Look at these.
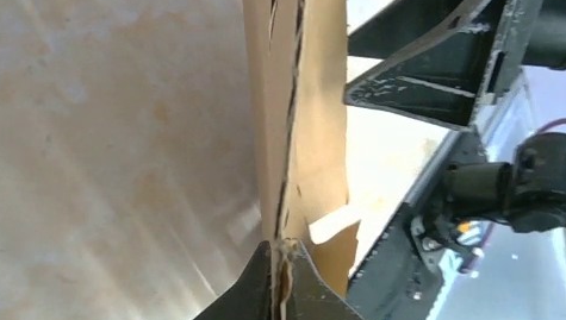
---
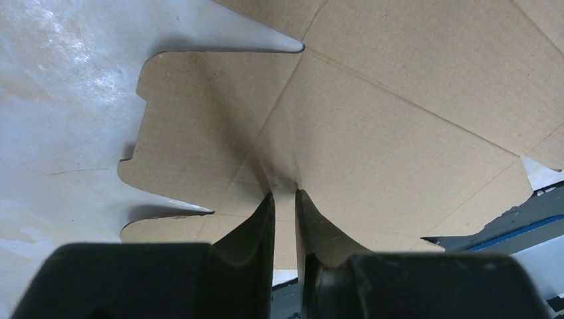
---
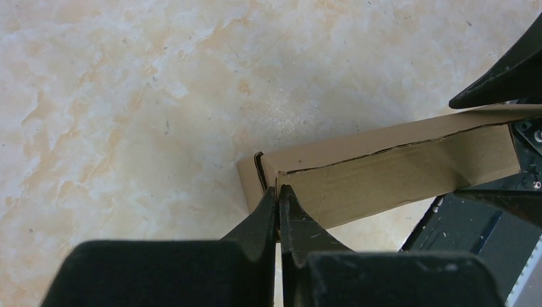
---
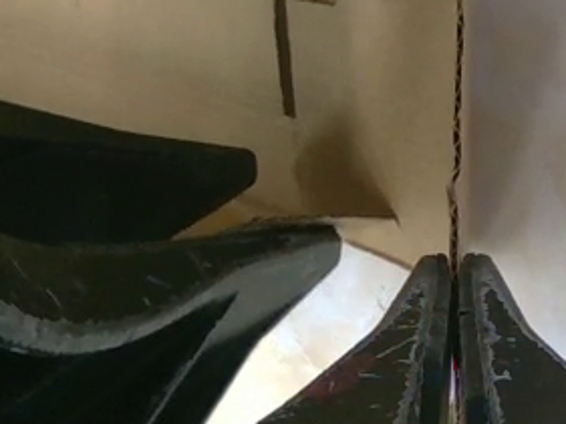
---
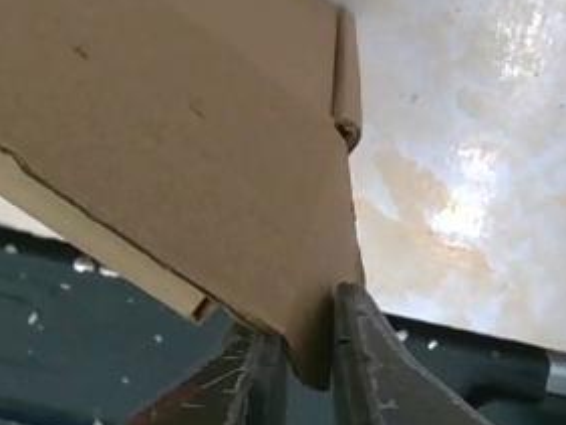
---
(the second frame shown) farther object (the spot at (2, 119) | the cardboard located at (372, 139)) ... The cardboard located at (372, 139)
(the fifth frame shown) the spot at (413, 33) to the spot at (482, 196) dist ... 0.05m
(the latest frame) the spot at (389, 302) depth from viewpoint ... 0.27m
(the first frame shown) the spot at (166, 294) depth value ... 0.30m
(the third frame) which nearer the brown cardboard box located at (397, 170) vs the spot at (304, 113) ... The brown cardboard box located at (397, 170)
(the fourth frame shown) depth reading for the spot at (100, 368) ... 0.16m
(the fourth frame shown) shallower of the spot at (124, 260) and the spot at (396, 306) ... The spot at (396, 306)
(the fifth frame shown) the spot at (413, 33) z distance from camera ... 0.24m
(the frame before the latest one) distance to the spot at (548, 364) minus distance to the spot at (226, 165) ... -0.11m
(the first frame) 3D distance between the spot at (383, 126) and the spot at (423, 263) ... 0.15m
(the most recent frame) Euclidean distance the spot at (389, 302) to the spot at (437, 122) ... 0.06m
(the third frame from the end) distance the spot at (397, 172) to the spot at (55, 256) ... 0.25m
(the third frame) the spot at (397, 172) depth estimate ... 0.18m
